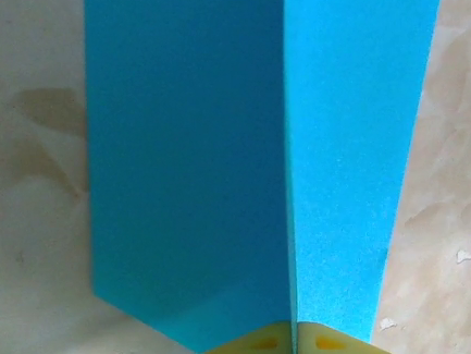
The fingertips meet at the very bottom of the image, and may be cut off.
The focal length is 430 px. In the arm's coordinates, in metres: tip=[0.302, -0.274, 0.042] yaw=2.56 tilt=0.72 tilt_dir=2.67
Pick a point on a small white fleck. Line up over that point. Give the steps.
Small white fleck: pixel (463, 255)
Where the gripper would land: (229, 288)
Offset right in the picture ≈ 0.123 m
Offset up in the picture ≈ -0.035 m (measured parallel to the ground, though from here the point appears above the landing spot)
Picture right, in the arm's axes = (cos(yaw), sin(yaw)) = (cos(2.56), sin(2.56)) = (-0.836, 0.549)
Picture up, in the arm's axes = (-sin(yaw), cos(yaw)) = (-0.549, -0.836)
Move = offset right * picture right + offset up * picture up = 0.123 * (-0.836, 0.549) + (-0.035) * (-0.549, -0.836) = (-0.084, 0.097) m
Target = tip + move = (0.302, -0.274) + (-0.084, 0.097) = (0.218, -0.177) m
Distance to move = sqrt((-0.084)^2 + 0.097^2) = 0.128 m
Lined up already (within 0.02 m)? 0.128 >= 0.02, so no
